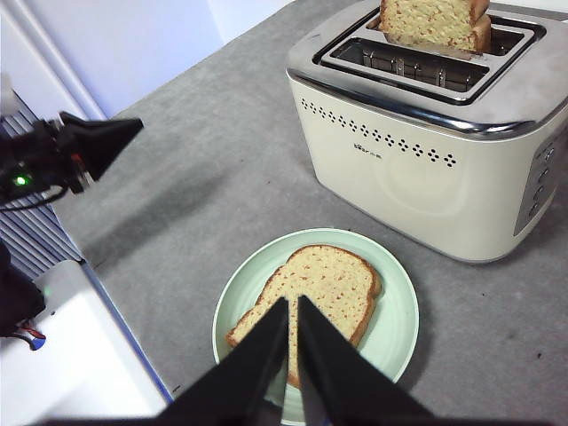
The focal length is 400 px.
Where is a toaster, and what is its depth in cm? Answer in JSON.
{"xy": [440, 141], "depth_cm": 29.4}
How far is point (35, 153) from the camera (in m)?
0.40
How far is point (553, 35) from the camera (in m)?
0.31
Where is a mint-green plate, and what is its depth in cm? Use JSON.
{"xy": [387, 343], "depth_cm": 36.9}
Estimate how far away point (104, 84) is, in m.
1.34
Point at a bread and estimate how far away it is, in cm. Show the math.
Location: (458, 24)
Endpoints: (379, 25), (490, 25)
Size in pixels = 490 - 379 = 111 px
Real size ≈ 10.0 cm
Distance from the camera = focal length * real size / size in pixels = 400 * 10.0 / 111 = 36.0 cm
